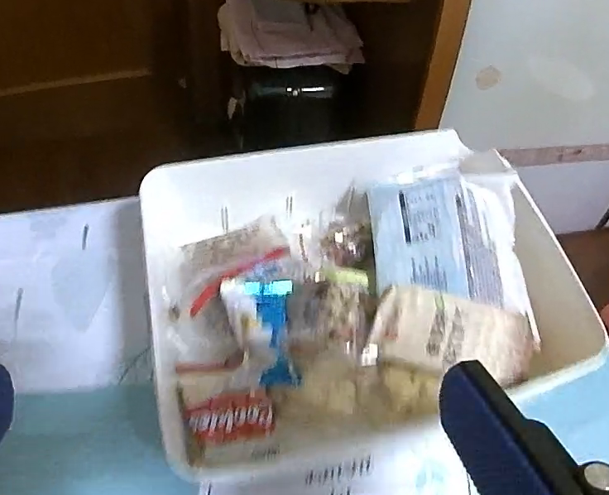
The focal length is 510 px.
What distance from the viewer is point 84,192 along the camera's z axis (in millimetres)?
1351

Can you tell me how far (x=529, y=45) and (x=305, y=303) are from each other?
2.468 feet

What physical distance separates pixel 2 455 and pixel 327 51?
0.971 m

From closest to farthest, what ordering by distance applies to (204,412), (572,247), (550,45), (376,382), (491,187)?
(204,412)
(376,382)
(491,187)
(550,45)
(572,247)

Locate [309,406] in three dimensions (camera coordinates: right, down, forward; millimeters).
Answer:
(6, 112, 349)

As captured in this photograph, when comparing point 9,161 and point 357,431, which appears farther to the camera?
point 9,161

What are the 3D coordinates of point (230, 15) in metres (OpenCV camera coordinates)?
(-0.162, -0.549, 1.108)

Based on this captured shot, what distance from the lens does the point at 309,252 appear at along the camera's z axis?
0.443m

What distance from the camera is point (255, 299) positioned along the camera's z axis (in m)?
0.354

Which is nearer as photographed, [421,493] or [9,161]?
[421,493]

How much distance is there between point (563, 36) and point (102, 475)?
0.993 meters

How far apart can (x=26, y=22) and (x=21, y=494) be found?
1301 millimetres

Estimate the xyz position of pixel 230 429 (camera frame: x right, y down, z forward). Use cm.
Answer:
(-4.7, 12.4, 32.9)

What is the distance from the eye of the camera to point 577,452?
0.360 meters

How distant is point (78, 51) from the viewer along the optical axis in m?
1.277

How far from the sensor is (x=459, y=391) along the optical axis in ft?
0.351

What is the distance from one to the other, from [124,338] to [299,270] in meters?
0.153

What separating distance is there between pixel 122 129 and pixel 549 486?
1.628 metres

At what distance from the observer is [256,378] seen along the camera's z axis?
1.106ft

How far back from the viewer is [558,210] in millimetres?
1301

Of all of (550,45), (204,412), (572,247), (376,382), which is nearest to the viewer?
(204,412)

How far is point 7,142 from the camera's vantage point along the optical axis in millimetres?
1436
